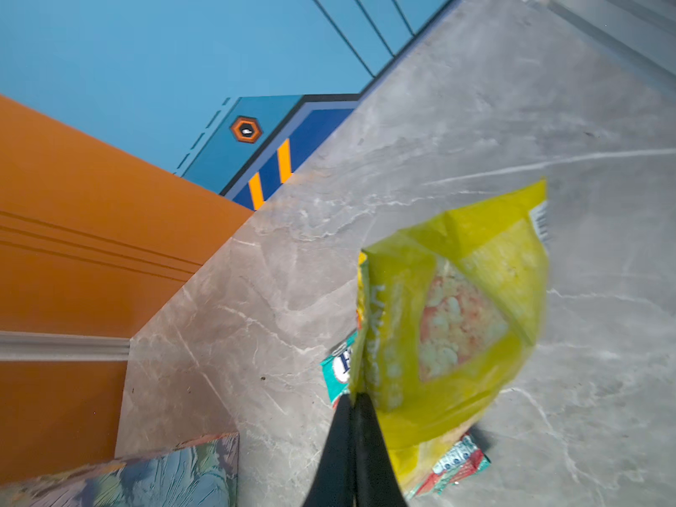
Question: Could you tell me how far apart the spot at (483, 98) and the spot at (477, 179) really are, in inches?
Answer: About 3.7in

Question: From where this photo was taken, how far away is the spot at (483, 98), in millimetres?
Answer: About 307mm

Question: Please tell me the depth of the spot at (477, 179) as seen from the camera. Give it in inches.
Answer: About 11.4in

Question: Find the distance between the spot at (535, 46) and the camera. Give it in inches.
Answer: About 11.1in

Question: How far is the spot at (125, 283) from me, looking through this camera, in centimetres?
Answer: About 66.5cm

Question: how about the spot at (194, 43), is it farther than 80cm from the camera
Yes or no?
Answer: No

